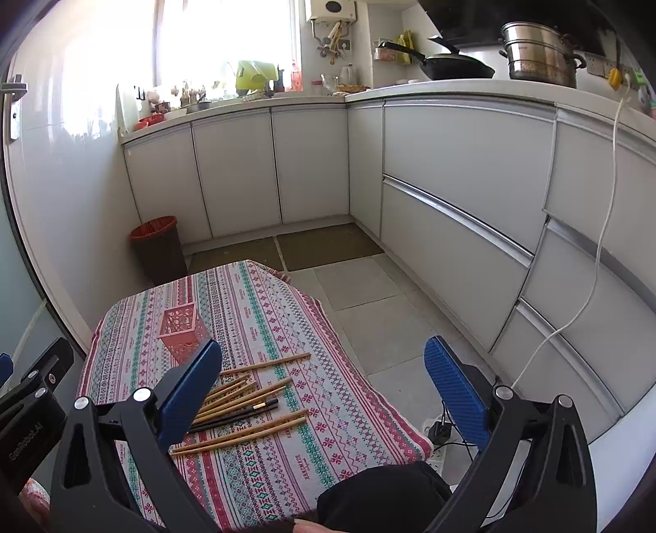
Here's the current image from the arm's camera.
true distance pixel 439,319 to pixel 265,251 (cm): 91
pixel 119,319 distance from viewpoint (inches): 20
